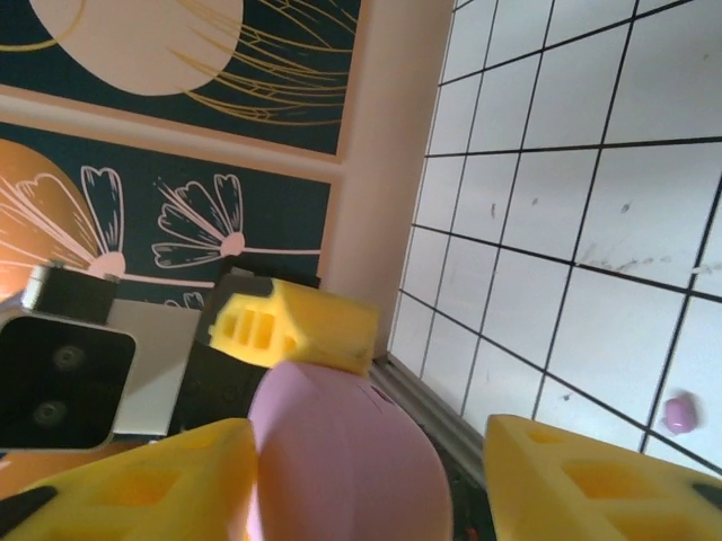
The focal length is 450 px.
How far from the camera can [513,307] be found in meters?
0.447

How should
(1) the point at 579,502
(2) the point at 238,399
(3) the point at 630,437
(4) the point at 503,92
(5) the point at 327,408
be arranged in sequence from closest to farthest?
(1) the point at 579,502 → (5) the point at 327,408 → (2) the point at 238,399 → (3) the point at 630,437 → (4) the point at 503,92

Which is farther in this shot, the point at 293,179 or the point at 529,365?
the point at 293,179

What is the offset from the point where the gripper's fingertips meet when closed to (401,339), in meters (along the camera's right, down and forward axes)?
(0.058, 0.062, 0.570)

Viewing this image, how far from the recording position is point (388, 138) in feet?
2.304

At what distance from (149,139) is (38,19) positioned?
17.5cm

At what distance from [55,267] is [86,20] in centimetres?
56.0

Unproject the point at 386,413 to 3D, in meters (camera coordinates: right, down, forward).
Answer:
(0.005, 0.028, 0.091)

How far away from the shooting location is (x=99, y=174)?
1.914 ft

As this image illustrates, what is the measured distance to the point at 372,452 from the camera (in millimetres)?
80

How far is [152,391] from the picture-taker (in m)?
0.175

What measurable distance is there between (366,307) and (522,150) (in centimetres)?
39.0

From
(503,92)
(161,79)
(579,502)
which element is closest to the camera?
(579,502)

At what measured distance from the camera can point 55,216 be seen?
574mm

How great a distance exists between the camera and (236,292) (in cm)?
14.7

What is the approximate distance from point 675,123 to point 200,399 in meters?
0.353

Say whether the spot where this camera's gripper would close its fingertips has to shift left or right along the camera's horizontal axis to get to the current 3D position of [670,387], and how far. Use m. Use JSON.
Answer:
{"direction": "right", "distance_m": 0.207}

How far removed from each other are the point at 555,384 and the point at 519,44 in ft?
1.169

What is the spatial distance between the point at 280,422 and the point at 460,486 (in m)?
0.435

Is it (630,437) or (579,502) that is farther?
(630,437)

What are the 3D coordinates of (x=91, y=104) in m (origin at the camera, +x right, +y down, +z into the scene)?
(-0.345, -0.220, 0.567)

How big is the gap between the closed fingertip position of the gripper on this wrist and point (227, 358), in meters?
0.095

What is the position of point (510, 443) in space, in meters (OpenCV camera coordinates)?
(0.026, 0.029, 0.076)

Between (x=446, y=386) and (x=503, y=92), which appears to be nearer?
(x=503, y=92)

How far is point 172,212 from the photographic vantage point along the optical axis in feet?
2.039

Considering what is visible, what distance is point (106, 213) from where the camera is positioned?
23.37 inches

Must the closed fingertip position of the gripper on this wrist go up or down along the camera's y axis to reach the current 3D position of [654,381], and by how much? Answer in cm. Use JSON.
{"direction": "down", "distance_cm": 4.0}
